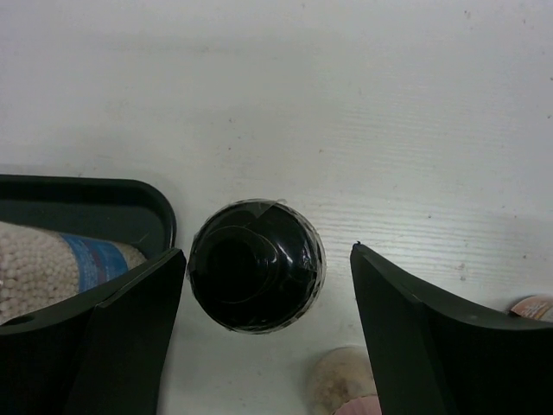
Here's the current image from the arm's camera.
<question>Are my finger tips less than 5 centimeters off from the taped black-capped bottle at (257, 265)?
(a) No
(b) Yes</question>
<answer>(b)</answer>
